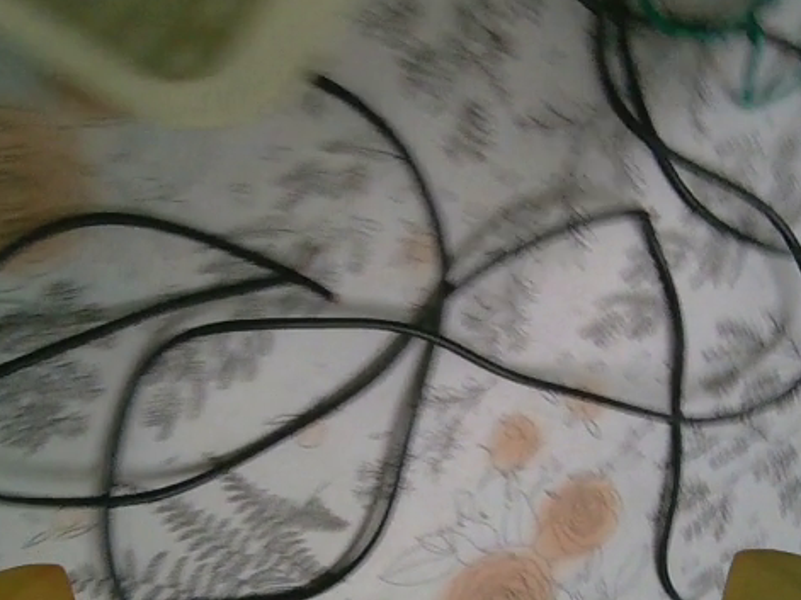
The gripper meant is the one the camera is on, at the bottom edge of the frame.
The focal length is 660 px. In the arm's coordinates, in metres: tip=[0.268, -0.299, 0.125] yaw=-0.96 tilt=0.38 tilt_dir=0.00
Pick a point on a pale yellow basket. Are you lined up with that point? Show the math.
Pale yellow basket: pixel (187, 33)
Spot straight below the gripper: (314, 414)
Error right in the picture ~ -0.026 m
Error up in the picture ~ 0.080 m
Picture right, in the arm's axes = (cos(yaw), sin(yaw)) = (cos(-0.96), sin(-0.96)) = (0.574, -0.819)
Picture up, in the arm's axes = (-sin(yaw), cos(yaw)) = (0.819, 0.574)
Move = error right * picture right + error up * picture up = -0.026 * (0.574, -0.819) + 0.080 * (0.819, 0.574) = (0.051, 0.067) m
Target = tip + move = (0.268, -0.299) + (0.051, 0.067) = (0.319, -0.232) m
Length of the move = sqrt(0.051**2 + 0.067**2) = 0.084 m
Lined up (within 0.02 m)? 0.084 >= 0.02, so no
